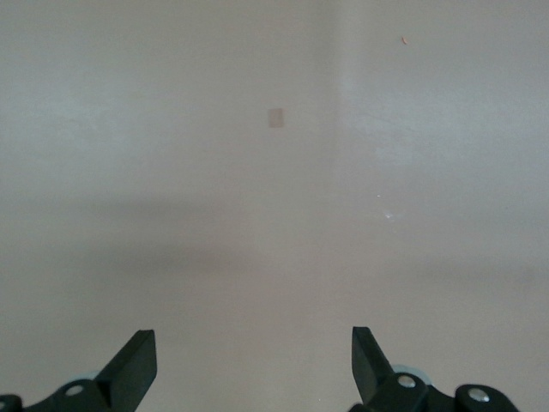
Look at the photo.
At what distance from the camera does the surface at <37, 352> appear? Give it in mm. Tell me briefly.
The surface at <37, 352> sits 605 mm from the camera.

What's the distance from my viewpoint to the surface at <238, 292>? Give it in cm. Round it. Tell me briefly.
The camera sees the surface at <238, 292> at a depth of 58 cm.

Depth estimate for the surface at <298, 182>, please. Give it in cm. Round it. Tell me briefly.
The surface at <298, 182> lies at roughly 55 cm from the camera.

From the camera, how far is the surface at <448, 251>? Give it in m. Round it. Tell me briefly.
Looking through the camera, the surface at <448, 251> is about 0.56 m away.

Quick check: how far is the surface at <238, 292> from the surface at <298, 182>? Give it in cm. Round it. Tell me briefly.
Taking depth into account, the surface at <238, 292> and the surface at <298, 182> are 22 cm apart.

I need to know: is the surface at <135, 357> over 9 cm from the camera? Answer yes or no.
yes

